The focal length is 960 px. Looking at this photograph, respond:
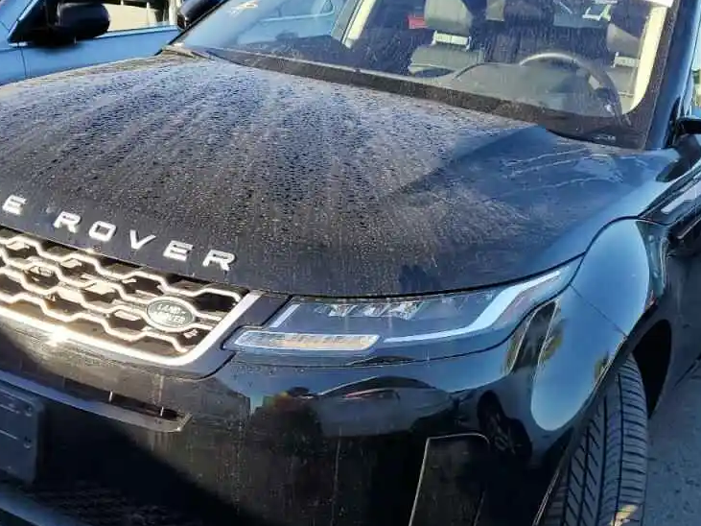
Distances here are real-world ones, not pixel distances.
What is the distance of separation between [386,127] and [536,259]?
0.67 meters

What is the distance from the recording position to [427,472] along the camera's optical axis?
5.38 feet

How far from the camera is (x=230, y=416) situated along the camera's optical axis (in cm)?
162

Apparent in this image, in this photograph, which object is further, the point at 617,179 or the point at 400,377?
the point at 617,179

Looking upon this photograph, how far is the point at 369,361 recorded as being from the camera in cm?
162

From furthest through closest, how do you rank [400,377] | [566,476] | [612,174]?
[612,174]
[566,476]
[400,377]

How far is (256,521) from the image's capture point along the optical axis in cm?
166

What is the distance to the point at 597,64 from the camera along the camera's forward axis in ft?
9.00

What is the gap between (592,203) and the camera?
208 cm

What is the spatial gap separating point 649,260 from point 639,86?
2.29 ft

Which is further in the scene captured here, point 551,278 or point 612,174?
point 612,174

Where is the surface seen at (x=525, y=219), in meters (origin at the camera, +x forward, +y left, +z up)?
(1.90, -0.35, 0.09)

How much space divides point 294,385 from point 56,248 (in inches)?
21.9

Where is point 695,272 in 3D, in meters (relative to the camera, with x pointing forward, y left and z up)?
(2.67, -0.97, -0.03)

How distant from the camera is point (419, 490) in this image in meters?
1.64

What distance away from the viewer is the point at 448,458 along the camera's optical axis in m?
1.64

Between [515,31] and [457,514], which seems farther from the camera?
[515,31]

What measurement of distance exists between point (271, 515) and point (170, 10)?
3.67 meters

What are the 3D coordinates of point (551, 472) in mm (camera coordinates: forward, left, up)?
(1758, -376, -391)

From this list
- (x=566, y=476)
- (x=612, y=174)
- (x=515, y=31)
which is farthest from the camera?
(x=515, y=31)

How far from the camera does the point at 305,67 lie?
9.57 feet

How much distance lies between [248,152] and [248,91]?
0.57m

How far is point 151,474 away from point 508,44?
1754 millimetres
